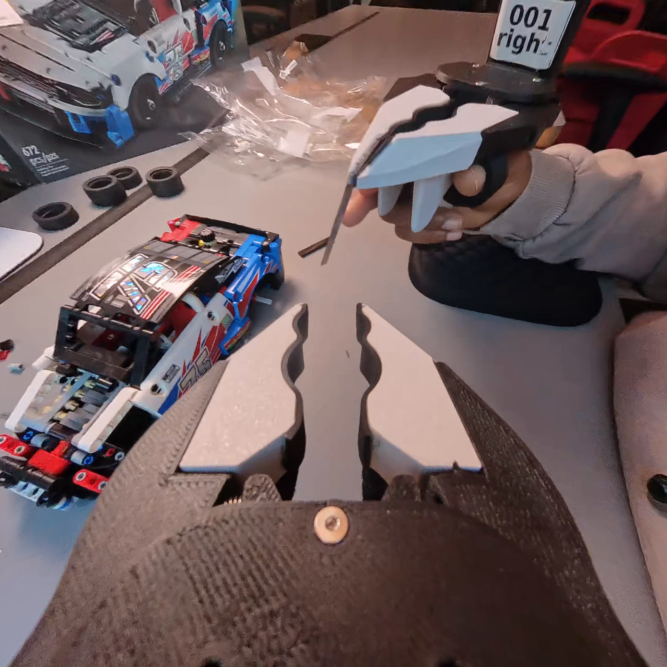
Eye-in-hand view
1. How far is point (11, 149) from me, looking through this camera?
about 37.1 cm
2. How far is point (330, 594) from where the picture was taken?
about 4.2 cm
3. Determine the distance from point (106, 330) to point (143, 297).
about 5.0 cm
4. Depth reading at point (180, 153)?
about 47.1 cm
5. distance camera point (143, 297)
about 19.1 cm
6. How far off is point (431, 123) from whoever took this picture?
about 13.5 cm
7. For this photo, is point (106, 330) or point (384, 162) closer to the camera?
point (384, 162)
8. dist point (330, 594) to point (431, 123)?
about 17.5 cm
